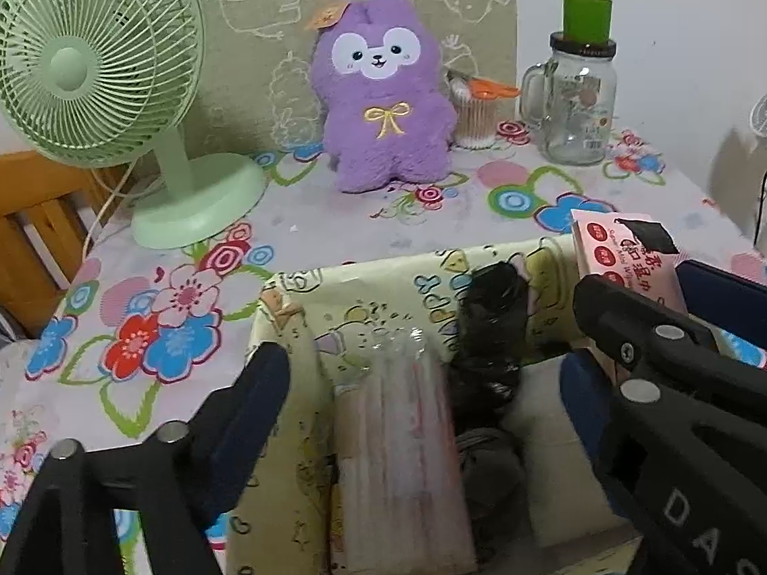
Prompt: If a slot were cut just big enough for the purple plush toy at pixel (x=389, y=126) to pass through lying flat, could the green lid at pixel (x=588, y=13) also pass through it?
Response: yes

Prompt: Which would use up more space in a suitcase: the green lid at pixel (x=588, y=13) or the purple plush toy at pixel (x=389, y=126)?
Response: the purple plush toy

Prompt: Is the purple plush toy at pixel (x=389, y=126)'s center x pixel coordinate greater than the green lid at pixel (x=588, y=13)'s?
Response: no

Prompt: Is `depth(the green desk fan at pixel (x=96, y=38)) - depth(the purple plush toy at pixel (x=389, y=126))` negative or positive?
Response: negative

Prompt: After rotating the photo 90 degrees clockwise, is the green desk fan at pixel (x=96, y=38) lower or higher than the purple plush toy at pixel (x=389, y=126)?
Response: higher

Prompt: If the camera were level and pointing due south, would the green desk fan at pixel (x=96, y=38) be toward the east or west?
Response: east

